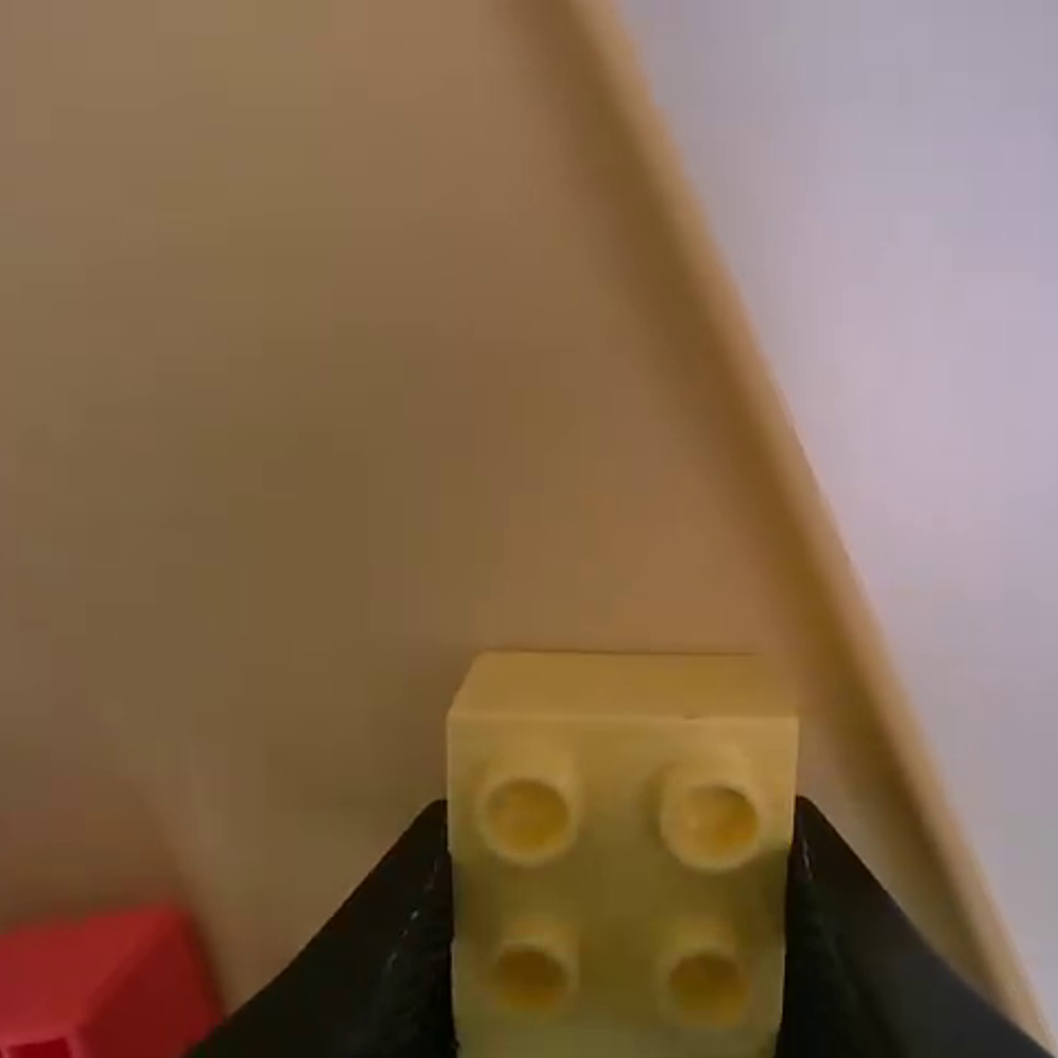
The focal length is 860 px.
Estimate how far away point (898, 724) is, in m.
0.095
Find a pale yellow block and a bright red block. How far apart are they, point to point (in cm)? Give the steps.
Pale yellow block: pixel (620, 783), depth ≈ 7.7 cm
Bright red block: pixel (106, 986), depth ≈ 8.6 cm
Difference in the image plane ≈ 5.7 cm
Depth difference = 8.6 - 7.7 = 0.9 cm
Straight-line distance = √(difference in the image plane² + depth difference²) = √(5.7² + 0.9²) = 5.8 cm
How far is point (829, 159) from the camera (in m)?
0.088
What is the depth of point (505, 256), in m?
0.087
